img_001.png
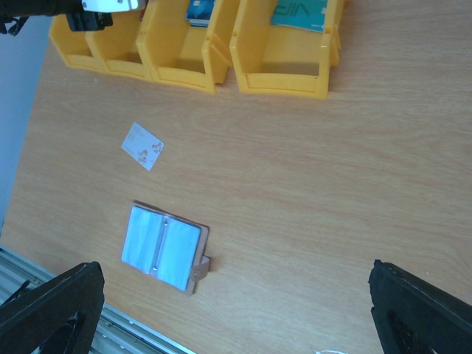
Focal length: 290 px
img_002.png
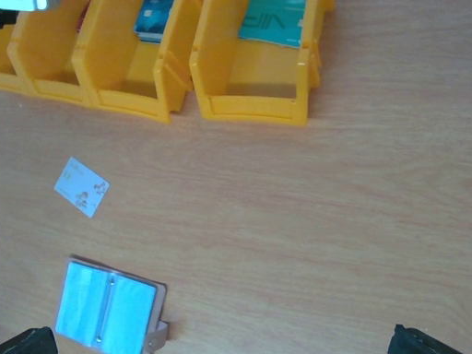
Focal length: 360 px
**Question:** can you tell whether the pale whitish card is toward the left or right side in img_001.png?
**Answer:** left

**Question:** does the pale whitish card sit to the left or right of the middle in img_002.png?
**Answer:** left

